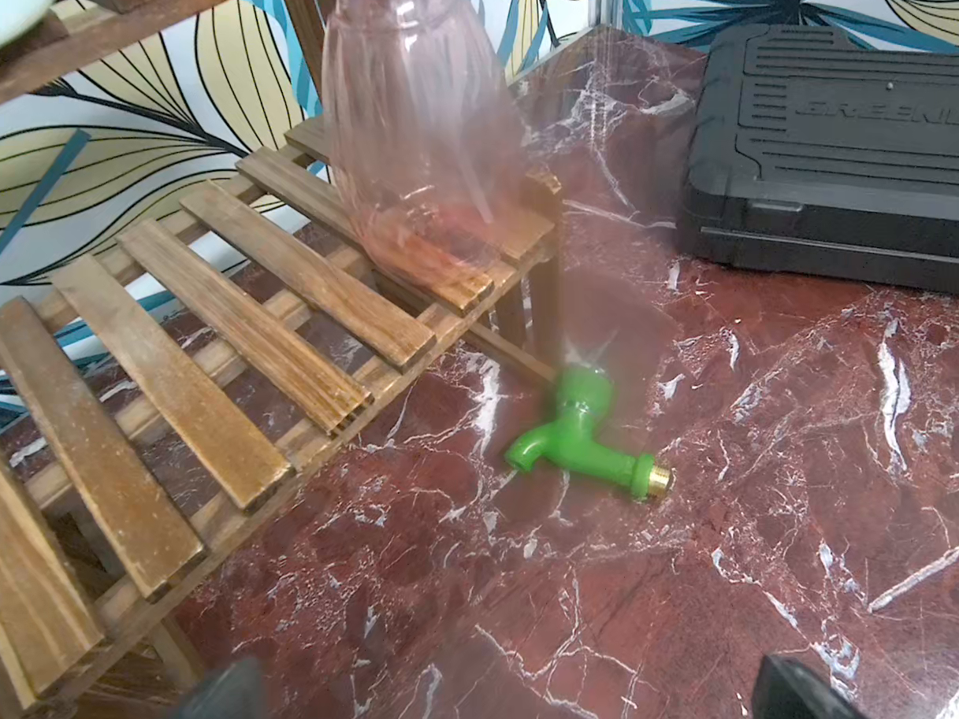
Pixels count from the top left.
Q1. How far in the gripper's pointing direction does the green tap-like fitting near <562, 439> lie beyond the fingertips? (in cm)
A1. 24.1 centimeters

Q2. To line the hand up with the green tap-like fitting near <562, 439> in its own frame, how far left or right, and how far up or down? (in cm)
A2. right: 3.8 centimeters, down: 10.6 centimeters

